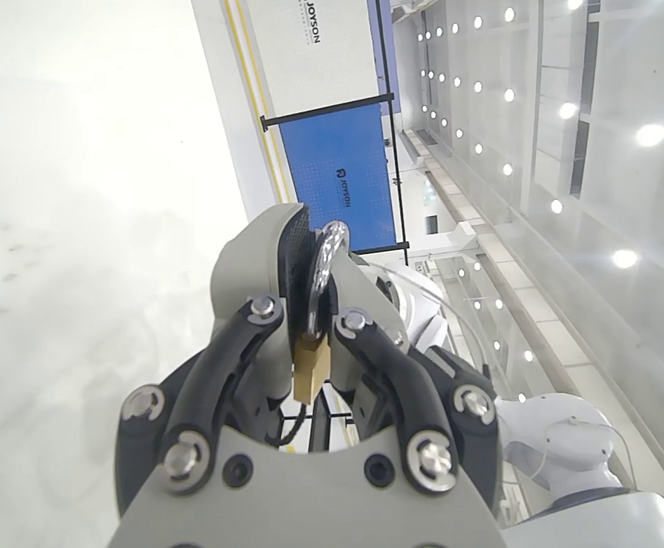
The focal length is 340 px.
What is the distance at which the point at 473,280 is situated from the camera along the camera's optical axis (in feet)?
28.756

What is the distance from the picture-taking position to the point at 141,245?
322 millimetres

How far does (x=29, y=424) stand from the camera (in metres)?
0.207

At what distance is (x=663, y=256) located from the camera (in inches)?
198.29

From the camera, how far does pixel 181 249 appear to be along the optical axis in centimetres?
39.9

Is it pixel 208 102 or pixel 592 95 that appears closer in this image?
pixel 208 102

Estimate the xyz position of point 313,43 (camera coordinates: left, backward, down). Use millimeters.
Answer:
(137, -2381, -1767)

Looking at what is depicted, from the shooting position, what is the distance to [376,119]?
268.2 centimetres

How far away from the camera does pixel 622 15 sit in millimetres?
4288

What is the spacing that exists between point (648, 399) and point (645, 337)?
1.121 metres

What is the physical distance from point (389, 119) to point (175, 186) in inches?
106.15

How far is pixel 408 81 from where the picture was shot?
905.7 centimetres

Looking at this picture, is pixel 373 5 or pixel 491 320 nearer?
pixel 373 5

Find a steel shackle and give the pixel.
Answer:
(324, 269)

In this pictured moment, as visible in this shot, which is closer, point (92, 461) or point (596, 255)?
point (92, 461)

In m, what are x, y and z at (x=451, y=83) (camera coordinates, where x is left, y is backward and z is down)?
(-3.362, -8.852, -5.295)

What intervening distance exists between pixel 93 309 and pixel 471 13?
10.336 meters

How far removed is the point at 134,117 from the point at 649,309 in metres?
7.580
